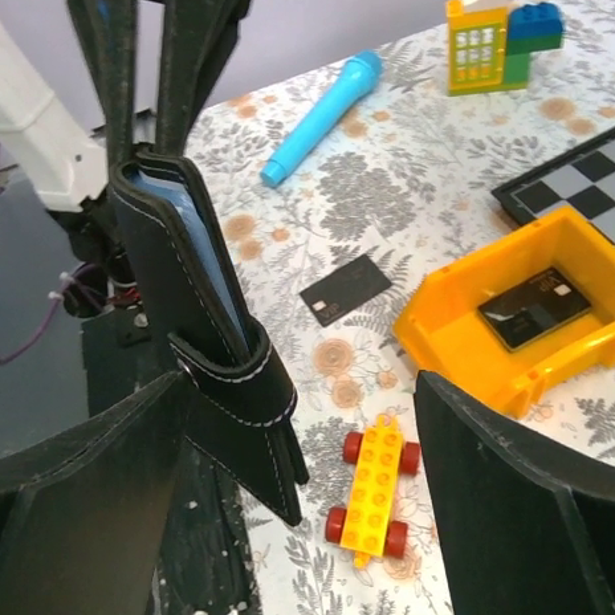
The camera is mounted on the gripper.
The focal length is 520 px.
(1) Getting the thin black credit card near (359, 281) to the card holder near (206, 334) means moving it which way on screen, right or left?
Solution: left
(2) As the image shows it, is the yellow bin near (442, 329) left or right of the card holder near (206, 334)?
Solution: right
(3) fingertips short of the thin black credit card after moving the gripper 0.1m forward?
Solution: yes
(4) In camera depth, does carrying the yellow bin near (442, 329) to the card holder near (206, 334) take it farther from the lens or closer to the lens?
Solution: closer
